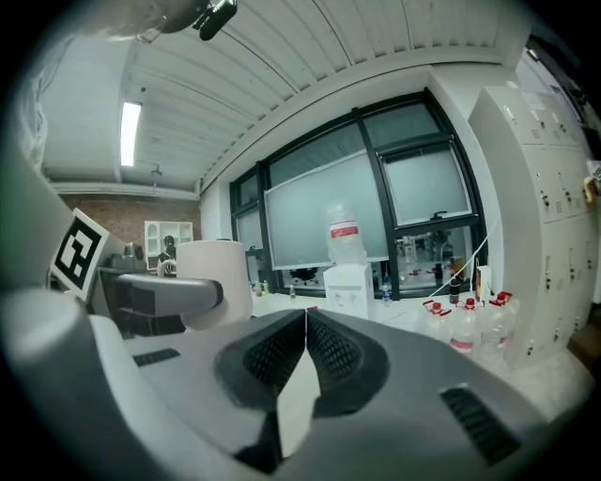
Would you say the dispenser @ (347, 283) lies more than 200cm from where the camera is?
No.

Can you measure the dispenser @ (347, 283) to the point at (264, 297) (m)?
The distance is about 1.459m.

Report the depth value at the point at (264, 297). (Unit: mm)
1933mm, roughly.

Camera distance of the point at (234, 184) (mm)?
2647mm from the camera.

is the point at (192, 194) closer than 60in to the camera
No.

